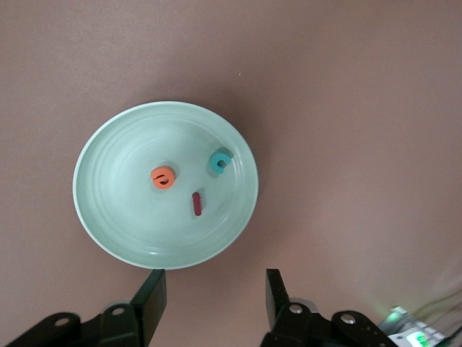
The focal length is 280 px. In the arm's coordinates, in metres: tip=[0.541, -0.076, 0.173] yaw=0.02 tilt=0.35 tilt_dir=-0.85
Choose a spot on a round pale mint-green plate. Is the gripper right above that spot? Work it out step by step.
Round pale mint-green plate: at (148, 225)
Going straight down, the gripper lands at: (188, 178)
Gap right in the image ~ -0.052 m
Gap up in the image ~ -0.056 m
Image right, in the arm's axes = (cos(yaw), sin(yaw)) = (cos(0.02), sin(0.02)) = (1.000, 0.020)
Image up, in the arm's axes = (-sin(yaw), cos(yaw)) = (-0.020, 1.000)
Move = gap right * image right + gap up * image up = -0.052 * (1.000, 0.020) + (-0.056) * (-0.020, 1.000) = (-0.051, -0.057) m
New position = tip + move = (0.541, -0.076) + (-0.051, -0.057) = (0.490, -0.133) m
Distance to move = sqrt((-0.051)**2 + (-0.057)**2) = 0.076 m
Lined up (within 0.02 m)? 0.076 >= 0.02, so no
